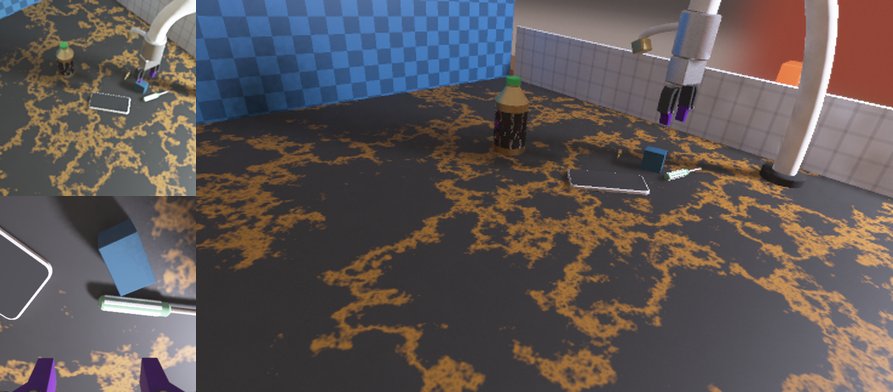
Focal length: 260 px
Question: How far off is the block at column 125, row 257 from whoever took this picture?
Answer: 19.3cm.

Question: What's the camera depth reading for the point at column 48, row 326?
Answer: 27.3cm.

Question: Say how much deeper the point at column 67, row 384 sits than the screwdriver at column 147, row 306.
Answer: 6.5cm.

